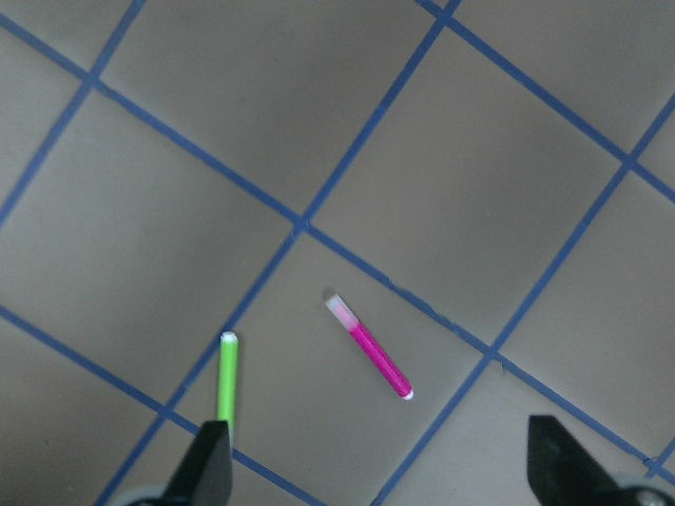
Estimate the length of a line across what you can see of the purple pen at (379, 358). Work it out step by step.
Actual size ≈ 13.6 cm
Edge pixels: (330, 297), (411, 398)
Apparent size = √((411 − 330)² + (398 − 297)²) = 129 px
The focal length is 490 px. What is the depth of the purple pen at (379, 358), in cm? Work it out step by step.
Distance from the camera = focal length × actual size ÷ apparent size = 490 × 13.6 ÷ 129 = 51.7 cm
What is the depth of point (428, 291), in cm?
49.7
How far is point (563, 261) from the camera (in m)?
0.50
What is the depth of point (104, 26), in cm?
44.8
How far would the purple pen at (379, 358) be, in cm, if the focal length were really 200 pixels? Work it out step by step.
Distance from the camera = focal length × actual size ÷ apparent size = 200 × 13.6 ÷ 129 = 21.1 cm
